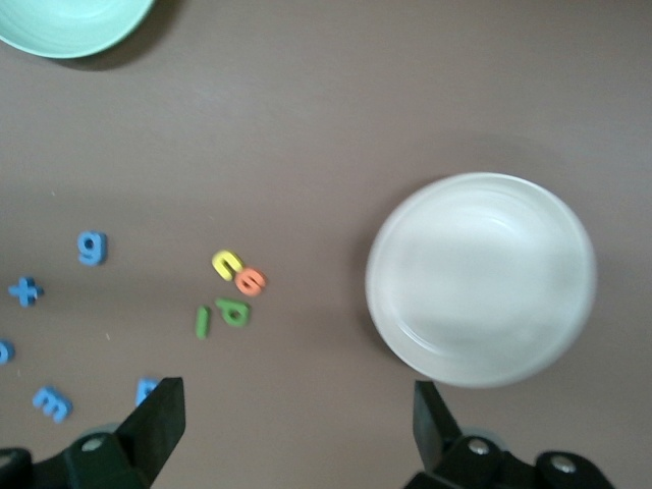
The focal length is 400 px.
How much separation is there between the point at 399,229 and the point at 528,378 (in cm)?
20.3

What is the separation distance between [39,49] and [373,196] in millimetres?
327

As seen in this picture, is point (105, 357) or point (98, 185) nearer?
point (98, 185)

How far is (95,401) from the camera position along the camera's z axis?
429mm

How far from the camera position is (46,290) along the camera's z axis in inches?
16.10

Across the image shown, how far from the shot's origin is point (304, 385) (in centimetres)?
41.0

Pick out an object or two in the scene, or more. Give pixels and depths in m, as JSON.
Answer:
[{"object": "beige plate", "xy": [481, 276], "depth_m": 0.374}]

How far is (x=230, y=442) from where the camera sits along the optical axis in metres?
0.427

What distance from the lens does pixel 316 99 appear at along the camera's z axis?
1.179 feet

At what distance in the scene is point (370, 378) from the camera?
0.404 metres

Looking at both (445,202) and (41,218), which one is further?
(41,218)

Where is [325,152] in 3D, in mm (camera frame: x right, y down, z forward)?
(-3, -87, 367)

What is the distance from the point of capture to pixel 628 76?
0.340 meters

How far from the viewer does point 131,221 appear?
391 mm

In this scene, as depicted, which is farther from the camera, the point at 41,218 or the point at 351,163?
the point at 41,218

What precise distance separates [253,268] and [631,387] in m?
0.393

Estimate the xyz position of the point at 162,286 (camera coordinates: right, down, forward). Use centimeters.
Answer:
(-16.9, 4.2, 40.1)

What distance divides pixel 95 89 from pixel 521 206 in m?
0.411
